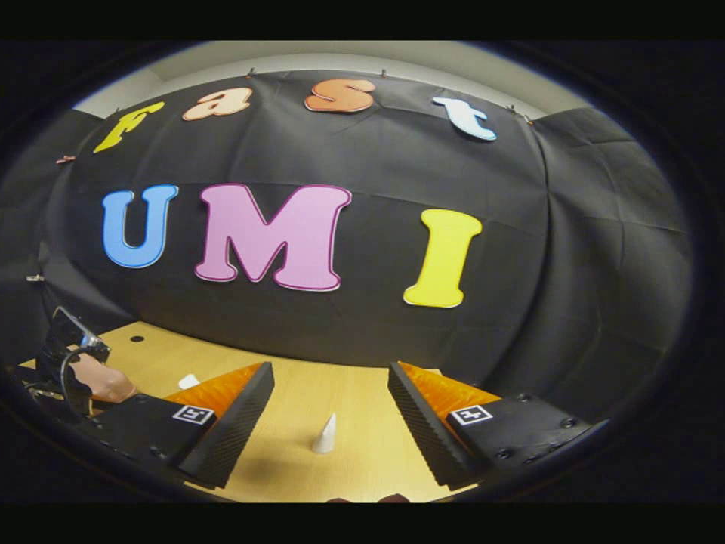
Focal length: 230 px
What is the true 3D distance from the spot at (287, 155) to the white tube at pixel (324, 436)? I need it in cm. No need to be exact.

Approximately 65 centimetres.

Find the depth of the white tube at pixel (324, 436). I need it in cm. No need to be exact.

Approximately 26 centimetres.

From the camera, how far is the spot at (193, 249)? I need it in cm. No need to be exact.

Approximately 47 centimetres.

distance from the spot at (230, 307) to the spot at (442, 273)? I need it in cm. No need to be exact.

Approximately 56 centimetres.

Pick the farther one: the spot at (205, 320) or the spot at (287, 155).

The spot at (205, 320).

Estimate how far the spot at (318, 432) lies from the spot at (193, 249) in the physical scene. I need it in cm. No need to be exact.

Approximately 58 centimetres.

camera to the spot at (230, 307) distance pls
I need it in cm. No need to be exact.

Approximately 53 centimetres.

